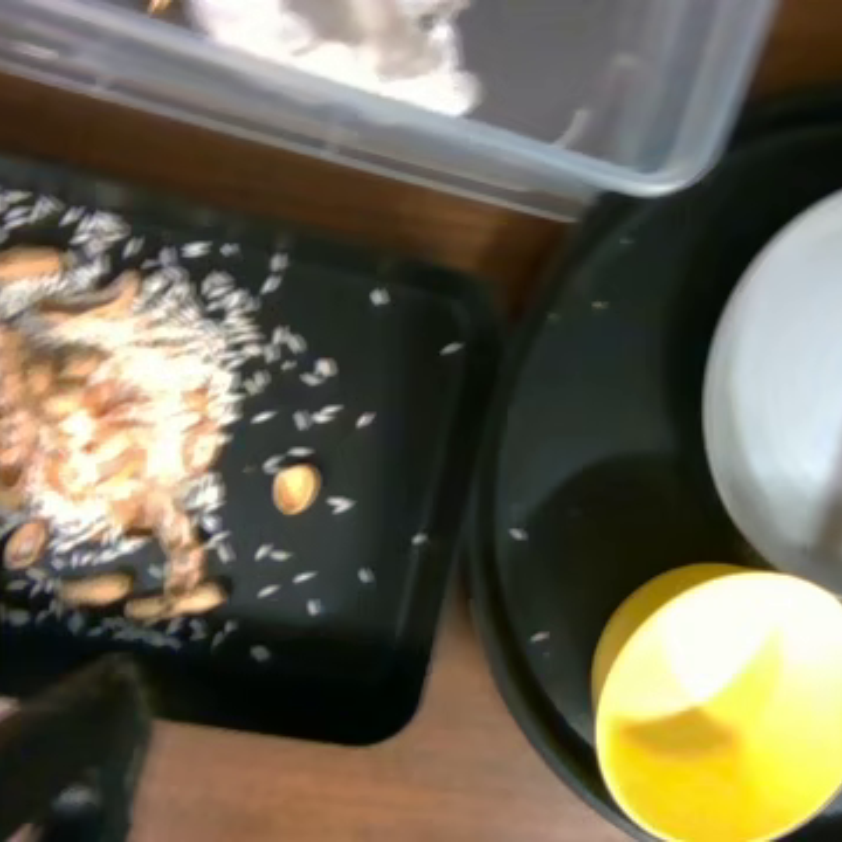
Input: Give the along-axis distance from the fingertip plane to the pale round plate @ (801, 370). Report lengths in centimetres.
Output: Roughly 24.2 centimetres ahead of the tips.
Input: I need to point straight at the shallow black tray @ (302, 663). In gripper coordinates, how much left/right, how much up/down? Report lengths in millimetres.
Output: The in-plane displacement from the gripper axis to the shallow black tray @ (302, 663) amounts to 88 millimetres to the left and 164 millimetres down.
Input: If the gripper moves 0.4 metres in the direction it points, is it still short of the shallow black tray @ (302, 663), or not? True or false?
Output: false
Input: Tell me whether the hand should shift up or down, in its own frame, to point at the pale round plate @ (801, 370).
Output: In gripper coordinates, the vertical direction toward the pale round plate @ (801, 370) is down.
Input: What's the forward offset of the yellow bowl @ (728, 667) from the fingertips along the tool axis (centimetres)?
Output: About 19.5 centimetres.
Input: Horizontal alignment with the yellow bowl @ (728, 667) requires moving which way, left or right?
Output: It's right for the yellow bowl @ (728, 667).
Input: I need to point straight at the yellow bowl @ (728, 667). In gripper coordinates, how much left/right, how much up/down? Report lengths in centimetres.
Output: The in-plane displacement from the gripper axis to the yellow bowl @ (728, 667) amounts to 10.2 centimetres to the right and 18.4 centimetres down.
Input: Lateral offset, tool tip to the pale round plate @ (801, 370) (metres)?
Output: 0.130 metres to the right to line up with the pale round plate @ (801, 370).
